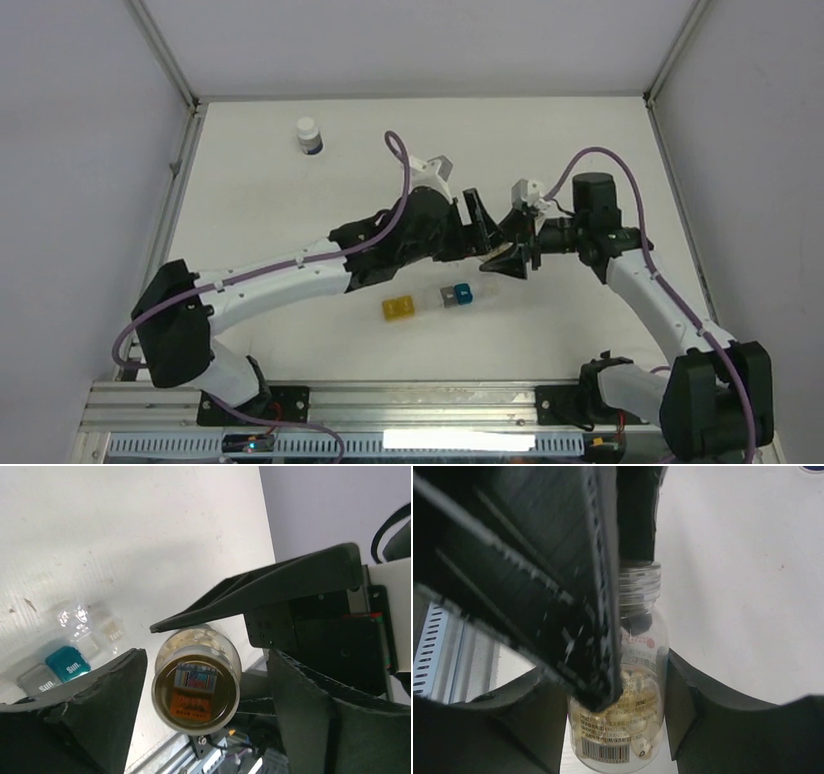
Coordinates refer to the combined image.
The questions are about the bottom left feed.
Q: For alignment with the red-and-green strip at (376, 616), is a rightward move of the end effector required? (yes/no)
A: yes
